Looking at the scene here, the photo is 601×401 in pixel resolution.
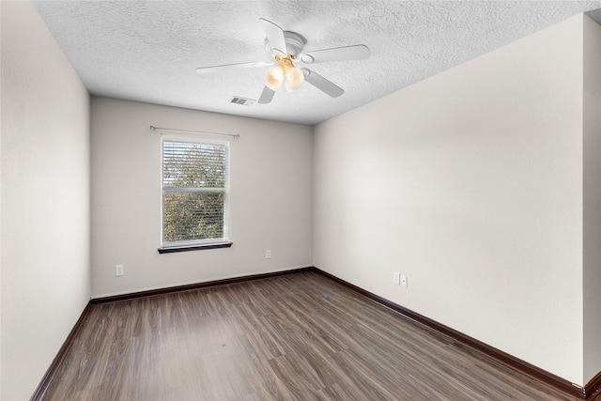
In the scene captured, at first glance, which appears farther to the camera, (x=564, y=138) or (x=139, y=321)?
(x=139, y=321)

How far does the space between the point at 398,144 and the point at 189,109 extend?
2680 mm

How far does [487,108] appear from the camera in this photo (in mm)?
2219

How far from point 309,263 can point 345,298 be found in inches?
49.3

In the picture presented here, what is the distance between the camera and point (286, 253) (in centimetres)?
441

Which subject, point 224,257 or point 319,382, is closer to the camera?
point 319,382

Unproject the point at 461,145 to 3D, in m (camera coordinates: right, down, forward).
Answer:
(1.40, -0.48, 2.41)

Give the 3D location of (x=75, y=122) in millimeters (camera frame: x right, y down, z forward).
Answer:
(-2041, -707, 2514)

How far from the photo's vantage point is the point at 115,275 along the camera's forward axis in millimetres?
3285

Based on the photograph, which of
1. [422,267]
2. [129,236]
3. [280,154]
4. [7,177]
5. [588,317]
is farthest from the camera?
[280,154]

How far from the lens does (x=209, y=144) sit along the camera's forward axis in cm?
384

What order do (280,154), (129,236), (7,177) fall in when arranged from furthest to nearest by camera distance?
(280,154) → (129,236) → (7,177)

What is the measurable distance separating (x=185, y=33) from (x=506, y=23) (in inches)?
85.4

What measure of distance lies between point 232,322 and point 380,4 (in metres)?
2.88

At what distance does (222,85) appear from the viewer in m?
2.87

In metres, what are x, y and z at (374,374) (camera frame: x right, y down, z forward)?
(0.53, 1.25, 2.00)

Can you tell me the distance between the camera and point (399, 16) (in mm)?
1759

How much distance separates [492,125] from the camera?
2184 mm

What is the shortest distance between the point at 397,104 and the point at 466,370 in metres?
2.50

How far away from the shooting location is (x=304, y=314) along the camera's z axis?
9.73ft

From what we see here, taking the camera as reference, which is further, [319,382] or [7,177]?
[319,382]

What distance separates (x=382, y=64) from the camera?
2.39m

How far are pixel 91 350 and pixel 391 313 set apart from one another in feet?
9.14
